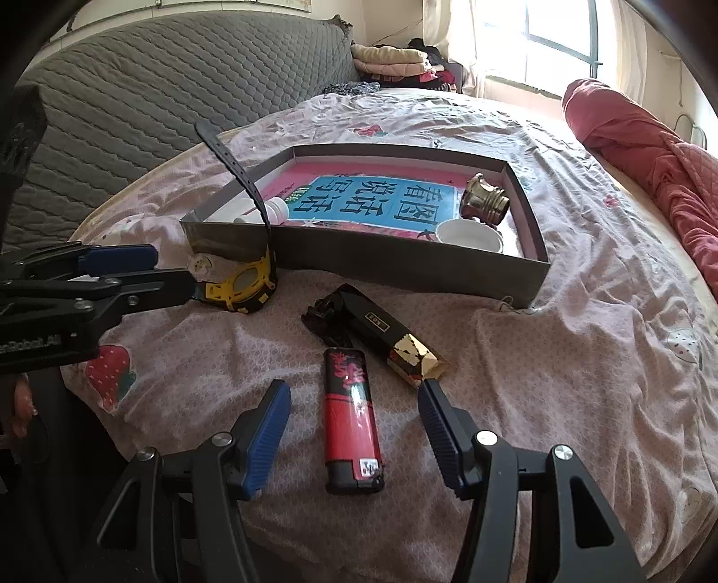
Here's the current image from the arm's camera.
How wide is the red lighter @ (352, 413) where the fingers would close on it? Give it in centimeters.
2.2
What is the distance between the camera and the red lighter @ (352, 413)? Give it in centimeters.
11.6
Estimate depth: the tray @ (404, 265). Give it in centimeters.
16.7
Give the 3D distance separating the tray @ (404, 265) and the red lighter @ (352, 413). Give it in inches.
3.7
